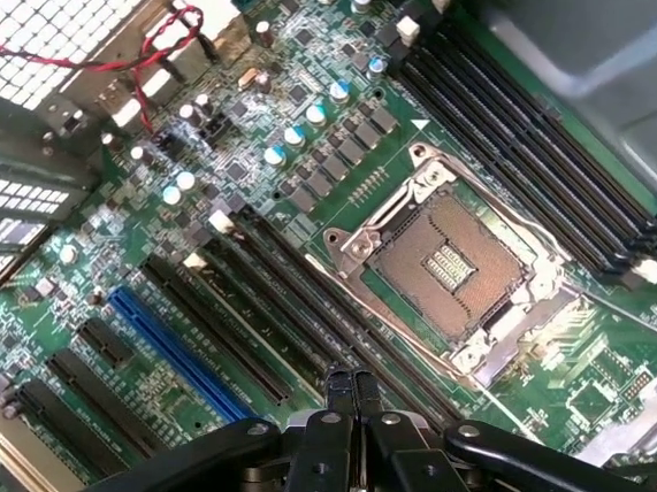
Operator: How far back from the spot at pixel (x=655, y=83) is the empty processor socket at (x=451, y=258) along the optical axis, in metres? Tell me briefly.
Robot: Roughly 0.04 m.
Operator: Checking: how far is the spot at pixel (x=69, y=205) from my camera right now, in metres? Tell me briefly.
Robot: 0.20 m from the camera.
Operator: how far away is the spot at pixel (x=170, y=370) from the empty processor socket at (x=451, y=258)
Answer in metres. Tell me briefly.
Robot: Straight line: 0.14 m.
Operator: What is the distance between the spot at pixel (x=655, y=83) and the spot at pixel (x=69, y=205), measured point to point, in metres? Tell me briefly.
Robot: They're about 0.24 m apart.
